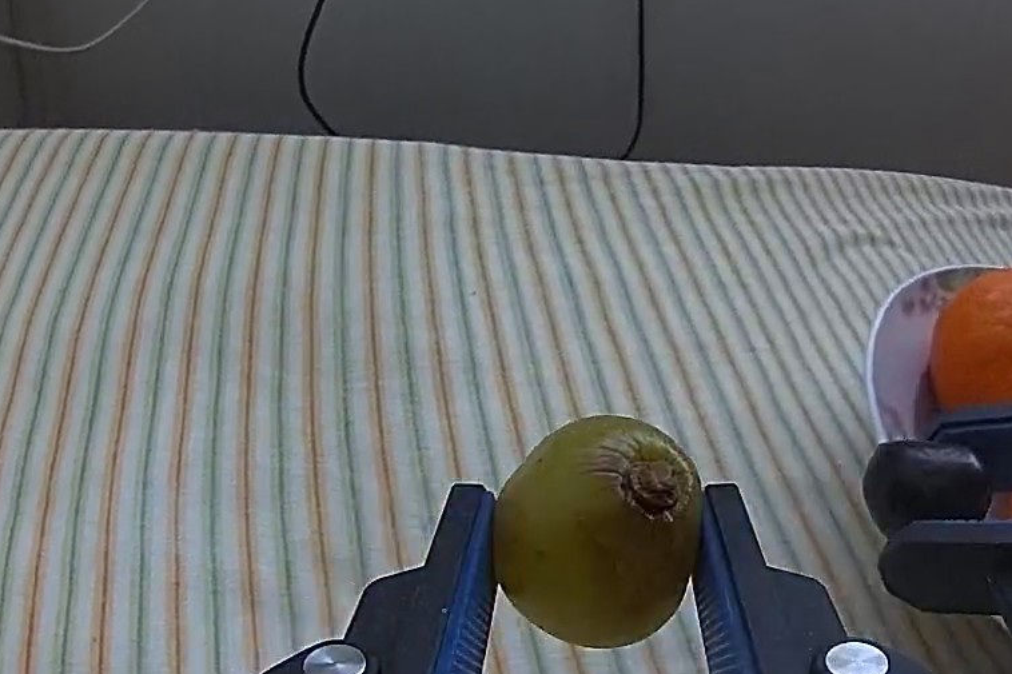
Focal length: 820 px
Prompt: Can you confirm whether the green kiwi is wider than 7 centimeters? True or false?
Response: false

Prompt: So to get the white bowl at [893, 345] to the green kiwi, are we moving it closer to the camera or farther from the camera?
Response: closer

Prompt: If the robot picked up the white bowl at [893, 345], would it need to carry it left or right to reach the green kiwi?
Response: left

